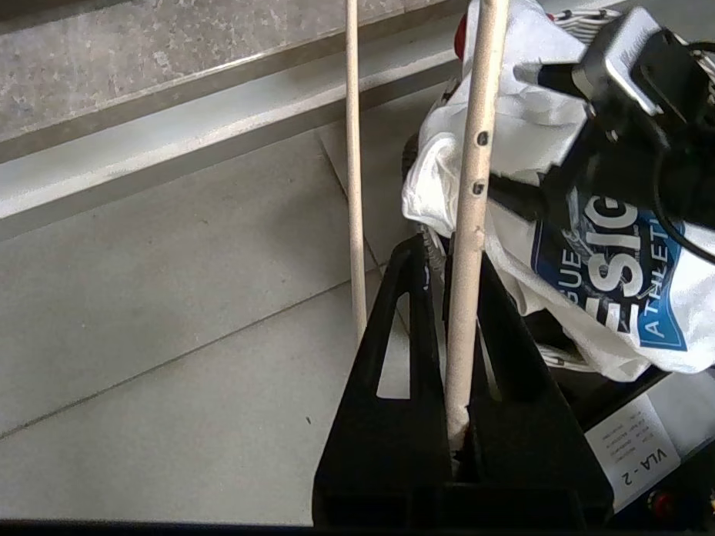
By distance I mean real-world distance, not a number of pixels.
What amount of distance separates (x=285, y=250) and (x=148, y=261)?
0.634ft

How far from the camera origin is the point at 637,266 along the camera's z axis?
0.394m

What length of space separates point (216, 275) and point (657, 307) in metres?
0.575

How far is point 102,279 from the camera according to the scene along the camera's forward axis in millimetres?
727

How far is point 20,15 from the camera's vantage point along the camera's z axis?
1.502ft

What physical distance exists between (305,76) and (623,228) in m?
0.412

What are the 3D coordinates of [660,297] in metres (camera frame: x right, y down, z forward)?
(0.252, 0.025, 0.400)

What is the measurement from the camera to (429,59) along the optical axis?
2.379 feet

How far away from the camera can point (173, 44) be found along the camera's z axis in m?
0.495

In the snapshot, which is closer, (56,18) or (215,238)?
(56,18)

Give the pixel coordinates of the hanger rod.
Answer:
(472, 181)

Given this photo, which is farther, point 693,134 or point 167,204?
point 167,204

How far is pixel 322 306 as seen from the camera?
0.768 meters

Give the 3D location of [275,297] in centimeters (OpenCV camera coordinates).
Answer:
(-12.1, 4.5, 76.0)

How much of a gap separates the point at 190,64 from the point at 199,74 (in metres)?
0.012

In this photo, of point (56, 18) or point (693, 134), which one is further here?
point (56, 18)

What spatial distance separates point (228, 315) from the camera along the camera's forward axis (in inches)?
29.45

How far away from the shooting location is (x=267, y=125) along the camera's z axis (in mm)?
716
